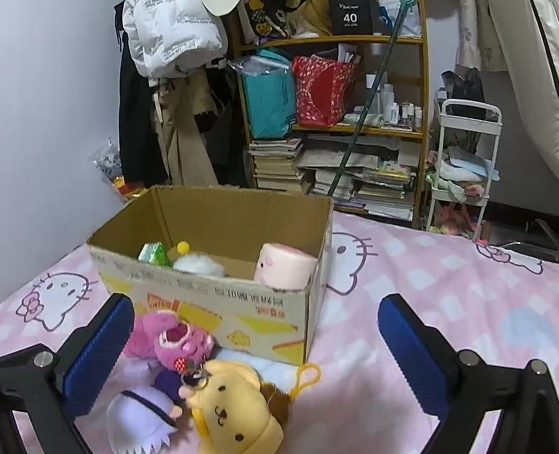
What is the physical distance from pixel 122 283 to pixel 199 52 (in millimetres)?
725

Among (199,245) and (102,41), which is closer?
(199,245)

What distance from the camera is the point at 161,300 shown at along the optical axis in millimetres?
266

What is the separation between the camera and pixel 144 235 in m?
0.367

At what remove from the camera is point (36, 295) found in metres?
0.359

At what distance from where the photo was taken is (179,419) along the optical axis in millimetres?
218

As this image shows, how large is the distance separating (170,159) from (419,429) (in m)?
1.193

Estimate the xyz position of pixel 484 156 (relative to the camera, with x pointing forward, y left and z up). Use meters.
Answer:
(0.892, -0.792, 0.253)

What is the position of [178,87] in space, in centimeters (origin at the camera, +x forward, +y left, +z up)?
(99.7, 38.8, 54.3)

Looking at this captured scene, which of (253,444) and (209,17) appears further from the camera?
(209,17)

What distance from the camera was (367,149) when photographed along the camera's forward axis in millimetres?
1063

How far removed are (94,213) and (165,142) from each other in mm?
494

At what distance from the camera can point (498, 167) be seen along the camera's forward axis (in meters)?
1.010

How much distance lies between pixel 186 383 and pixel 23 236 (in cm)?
115.6

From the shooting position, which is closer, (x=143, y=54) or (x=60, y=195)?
(x=143, y=54)

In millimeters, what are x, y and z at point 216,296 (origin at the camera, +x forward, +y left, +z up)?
(230, 51, -57)

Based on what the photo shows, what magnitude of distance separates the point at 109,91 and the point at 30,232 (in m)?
0.722

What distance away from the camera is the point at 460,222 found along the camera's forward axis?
1006 millimetres

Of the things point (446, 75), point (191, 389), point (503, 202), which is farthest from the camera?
point (503, 202)

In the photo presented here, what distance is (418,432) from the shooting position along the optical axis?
0.625 ft

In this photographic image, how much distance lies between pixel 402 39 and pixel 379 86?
0.225m

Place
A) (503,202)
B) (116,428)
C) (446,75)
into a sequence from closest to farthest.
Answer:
(116,428)
(446,75)
(503,202)

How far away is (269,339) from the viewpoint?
250 mm
